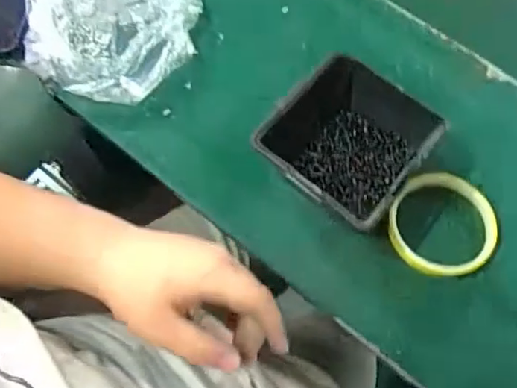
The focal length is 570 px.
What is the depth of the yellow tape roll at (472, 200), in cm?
48.1
